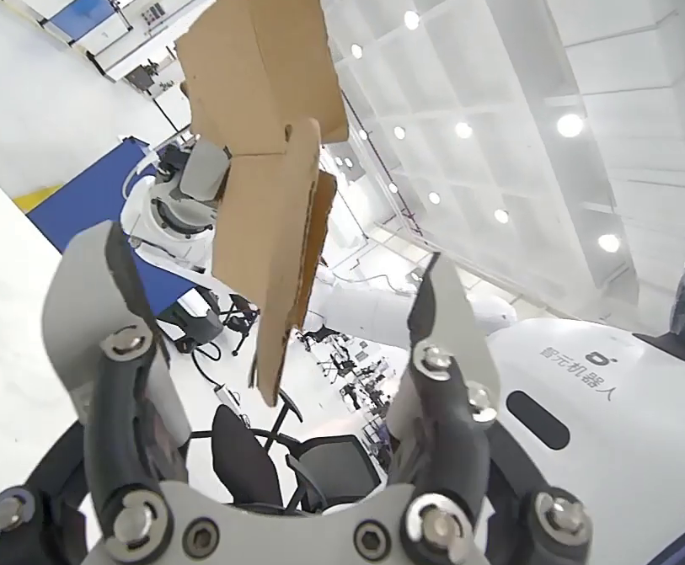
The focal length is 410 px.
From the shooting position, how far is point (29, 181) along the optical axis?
7.126 ft

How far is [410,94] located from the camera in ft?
20.002

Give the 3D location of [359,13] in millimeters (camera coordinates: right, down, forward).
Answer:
(278, -4006, 5813)

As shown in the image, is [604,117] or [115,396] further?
[604,117]

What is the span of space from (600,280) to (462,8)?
3779 millimetres

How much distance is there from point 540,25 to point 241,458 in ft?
15.565

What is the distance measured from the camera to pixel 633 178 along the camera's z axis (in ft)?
14.565

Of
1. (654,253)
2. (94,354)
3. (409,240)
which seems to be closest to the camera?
(94,354)

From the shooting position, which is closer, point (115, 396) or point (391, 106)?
point (115, 396)

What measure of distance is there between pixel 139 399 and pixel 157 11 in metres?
6.954

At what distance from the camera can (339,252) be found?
24.369ft

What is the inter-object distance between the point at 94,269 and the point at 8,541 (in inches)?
2.24

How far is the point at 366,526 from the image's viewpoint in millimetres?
64

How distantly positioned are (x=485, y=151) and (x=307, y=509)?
17.446 ft

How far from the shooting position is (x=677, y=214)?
4287mm

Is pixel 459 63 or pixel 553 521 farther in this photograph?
pixel 459 63

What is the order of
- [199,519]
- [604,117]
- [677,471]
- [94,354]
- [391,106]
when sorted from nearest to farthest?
[199,519] → [94,354] → [677,471] → [604,117] → [391,106]

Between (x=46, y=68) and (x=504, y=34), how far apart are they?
4.957 metres

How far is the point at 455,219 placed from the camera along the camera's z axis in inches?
282.23

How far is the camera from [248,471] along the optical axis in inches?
60.51

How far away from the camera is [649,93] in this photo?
3799mm

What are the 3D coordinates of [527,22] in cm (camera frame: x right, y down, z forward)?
(189.4, -264.3, 413.0)

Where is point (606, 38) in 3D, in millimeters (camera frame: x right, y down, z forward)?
(2434, -2244, 3783)
